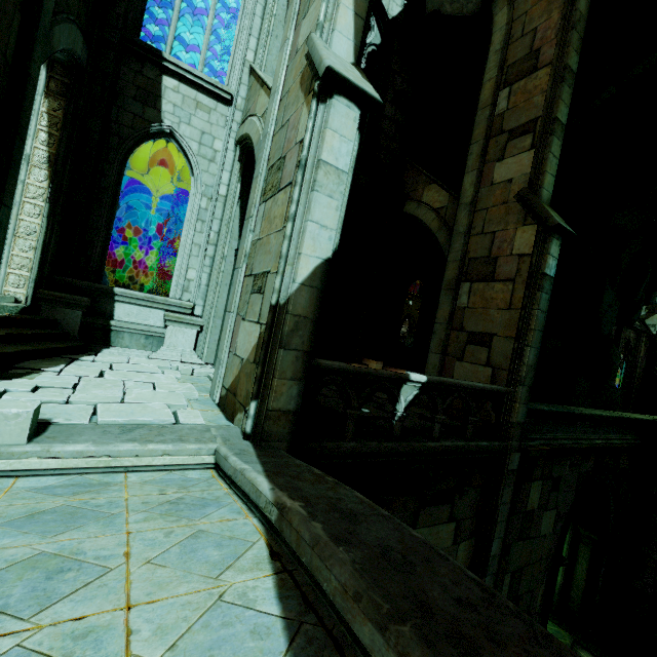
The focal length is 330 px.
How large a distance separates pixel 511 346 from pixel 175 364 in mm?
8000

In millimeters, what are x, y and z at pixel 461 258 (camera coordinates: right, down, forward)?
(3683, -1948, 9102)

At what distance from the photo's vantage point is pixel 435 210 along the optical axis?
33.8ft

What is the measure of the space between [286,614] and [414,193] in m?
11.9

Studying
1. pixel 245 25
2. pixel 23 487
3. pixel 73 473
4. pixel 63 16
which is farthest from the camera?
pixel 245 25

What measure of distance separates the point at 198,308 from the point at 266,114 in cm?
525

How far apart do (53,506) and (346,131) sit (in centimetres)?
518

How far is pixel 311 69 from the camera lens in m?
4.73

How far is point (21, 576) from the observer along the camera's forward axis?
1.82 meters

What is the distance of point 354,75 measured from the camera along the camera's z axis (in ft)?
14.8

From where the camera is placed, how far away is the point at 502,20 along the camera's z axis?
9.28 metres

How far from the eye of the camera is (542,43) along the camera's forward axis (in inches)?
323

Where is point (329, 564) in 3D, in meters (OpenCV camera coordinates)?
(0.00, 1.31, 1.82)

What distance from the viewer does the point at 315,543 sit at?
197cm

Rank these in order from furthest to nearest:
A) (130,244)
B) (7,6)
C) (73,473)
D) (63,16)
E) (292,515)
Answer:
(130,244)
(63,16)
(7,6)
(73,473)
(292,515)

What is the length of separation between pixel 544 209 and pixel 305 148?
5.88m

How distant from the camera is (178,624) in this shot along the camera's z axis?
164cm

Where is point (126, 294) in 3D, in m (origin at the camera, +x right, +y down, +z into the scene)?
(-5.11, -0.87, 8.32)

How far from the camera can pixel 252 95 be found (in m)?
8.73

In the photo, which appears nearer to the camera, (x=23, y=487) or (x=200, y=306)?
(x=23, y=487)

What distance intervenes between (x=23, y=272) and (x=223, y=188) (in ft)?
16.8

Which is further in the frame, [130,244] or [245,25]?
[130,244]
